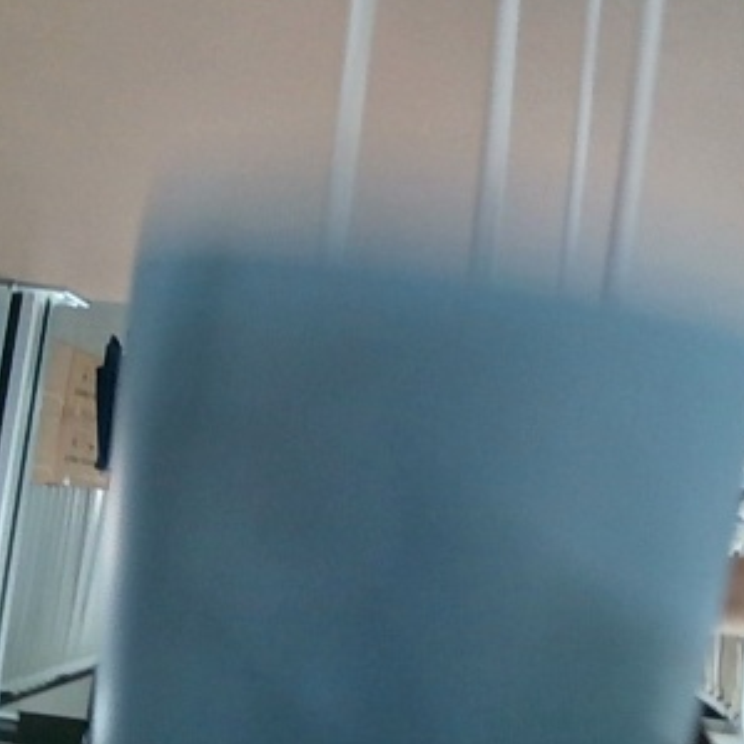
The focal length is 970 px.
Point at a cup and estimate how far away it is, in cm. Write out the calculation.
Position in the image: (414, 630)
Edge pixels: (110, 612), (703, 663)
Size in the image = √((703 − 110)² + (663 − 612)²) = 595 px
Real size ≈ 6.0 cm
Distance from the camera = focal length × real size / size in the image = 970 × 6.0 / 595 = 9.8 cm
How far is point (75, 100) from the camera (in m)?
0.42
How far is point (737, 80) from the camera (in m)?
0.34
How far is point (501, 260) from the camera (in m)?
0.09
